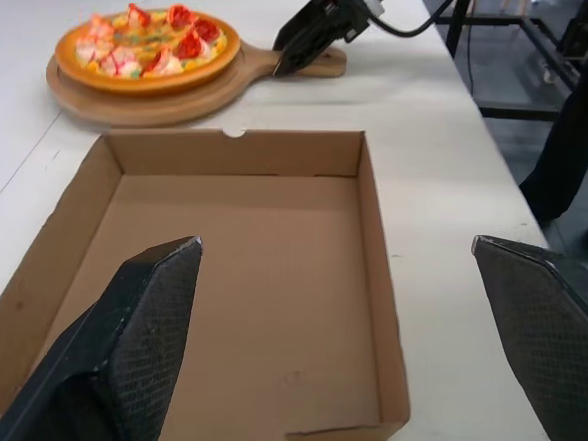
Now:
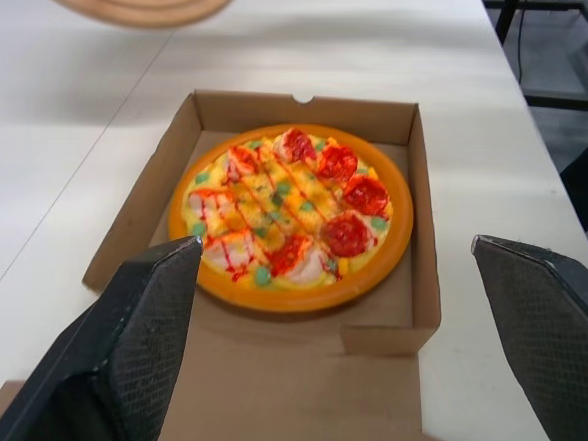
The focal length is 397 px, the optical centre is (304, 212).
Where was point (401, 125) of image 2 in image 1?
[347, 155]
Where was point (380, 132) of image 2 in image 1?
[324, 166]
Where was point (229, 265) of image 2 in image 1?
hidden
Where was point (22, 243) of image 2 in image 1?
out of view
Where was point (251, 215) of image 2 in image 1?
hidden
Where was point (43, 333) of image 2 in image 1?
out of view
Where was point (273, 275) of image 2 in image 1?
hidden
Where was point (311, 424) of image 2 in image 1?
out of view
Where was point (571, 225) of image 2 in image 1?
hidden
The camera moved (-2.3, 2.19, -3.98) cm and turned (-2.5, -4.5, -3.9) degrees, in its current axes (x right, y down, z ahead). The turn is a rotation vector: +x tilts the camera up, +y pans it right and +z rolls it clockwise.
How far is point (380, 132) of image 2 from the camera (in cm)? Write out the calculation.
Match in image 1: (324, 166)
Lens distortion: small
Corrected for the turn = (324, 166) rotated by (2.5, 4.5, 3.9) degrees = (359, 151)
Disparity in x = 359 - 380 = -21 px
Pixels from centre = 359 - 304 = 55 px
Depth = (focal length * move right - pixels from centre * move ahead) / disparity = (397 * (-2.3) - 55 * (-3.98)) / (-21) = (-913.1 - (-218.9)) / (-21) = -694.2 / (-21) = 33.1 cm
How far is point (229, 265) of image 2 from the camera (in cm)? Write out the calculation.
Match in image 1: hidden, so can't triangulate
Depth: about 24.7 cm
